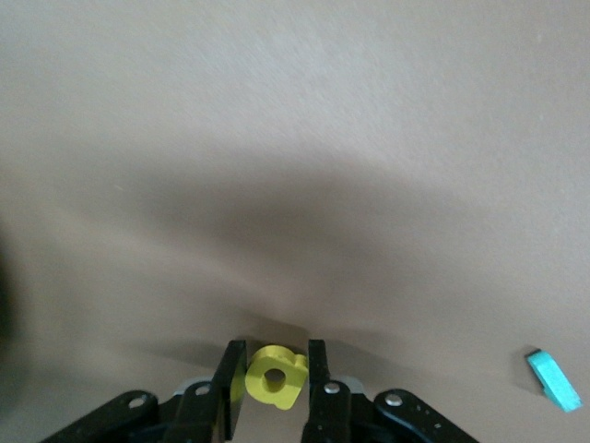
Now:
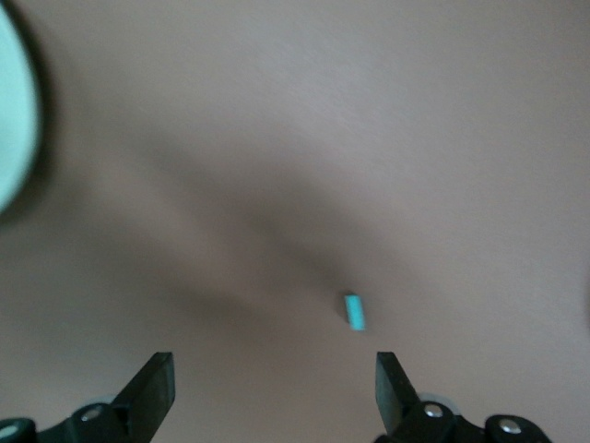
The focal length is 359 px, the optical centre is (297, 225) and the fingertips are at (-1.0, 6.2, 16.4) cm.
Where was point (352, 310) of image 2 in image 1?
[548, 379]
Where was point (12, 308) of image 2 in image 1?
out of view
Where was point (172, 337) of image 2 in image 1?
out of view
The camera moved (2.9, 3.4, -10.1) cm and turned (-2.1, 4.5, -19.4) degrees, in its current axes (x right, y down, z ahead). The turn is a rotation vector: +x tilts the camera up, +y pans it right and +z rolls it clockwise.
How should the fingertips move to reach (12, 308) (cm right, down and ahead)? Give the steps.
Match in image 1: out of view, so can't triangulate
Depth by eye ≈ 27.8 cm
Right of the camera ≈ -22.4 cm
Down from the camera ≈ 6.5 cm
Offset = (right, down, depth) - fingertips = (-22.4, 6.5, 27.8) - (-1.0, 6.2, 16.4) = (-21.4, 0.3, 11.4) cm
Between the fingers? no
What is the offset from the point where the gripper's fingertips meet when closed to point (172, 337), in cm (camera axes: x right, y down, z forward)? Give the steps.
Match in image 1: out of view, so can't triangulate
Depth by eye ≈ 28.2 cm
Right of the camera = (x - centre x) × depth / focal length = (172 - 297) × 28.2 / 359 = -9.8 cm
Down from the camera = (y - centre y) × depth / focal length = (337 - 225) × 28.2 / 359 = 8.8 cm
Offset = (right, down, depth) - fingertips = (-9.8, 8.8, 28.2) - (-1.0, 6.2, 16.4) = (-8.8, 2.6, 11.8) cm
Between the fingers? no
